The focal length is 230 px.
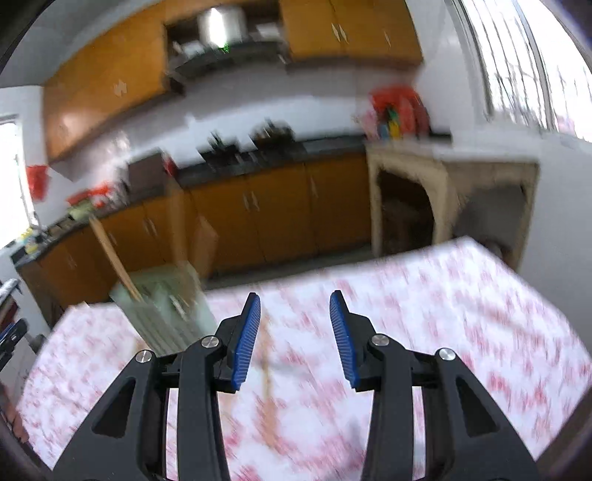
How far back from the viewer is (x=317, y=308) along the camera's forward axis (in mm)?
402

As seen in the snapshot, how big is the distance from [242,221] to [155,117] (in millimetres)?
1327

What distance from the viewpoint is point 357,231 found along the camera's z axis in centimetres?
161.1

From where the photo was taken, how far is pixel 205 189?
1344mm

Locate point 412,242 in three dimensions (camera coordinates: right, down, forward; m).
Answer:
(0.659, 0.014, 1.170)

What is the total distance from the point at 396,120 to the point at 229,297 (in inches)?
74.81

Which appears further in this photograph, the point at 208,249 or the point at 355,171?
the point at 208,249

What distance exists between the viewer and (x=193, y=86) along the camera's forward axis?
1.48m

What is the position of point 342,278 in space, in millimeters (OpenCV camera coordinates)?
(99, 79, 468)

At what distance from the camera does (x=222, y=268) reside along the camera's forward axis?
161.2 cm

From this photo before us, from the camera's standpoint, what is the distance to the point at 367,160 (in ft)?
4.52

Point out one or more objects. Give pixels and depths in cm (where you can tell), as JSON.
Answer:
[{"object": "blurred wooden utensil", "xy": [268, 373], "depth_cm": 29.0}, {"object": "holder", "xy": [166, 307]}, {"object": "wooden handle", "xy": [115, 259], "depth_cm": 27.7}]

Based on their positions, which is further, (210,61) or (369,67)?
(369,67)

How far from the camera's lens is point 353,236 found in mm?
1629

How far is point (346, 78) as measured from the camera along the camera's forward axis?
159.6 cm

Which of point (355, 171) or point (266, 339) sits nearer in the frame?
point (266, 339)

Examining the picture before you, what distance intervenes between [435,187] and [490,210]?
2.819ft

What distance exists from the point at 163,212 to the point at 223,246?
48.8 centimetres
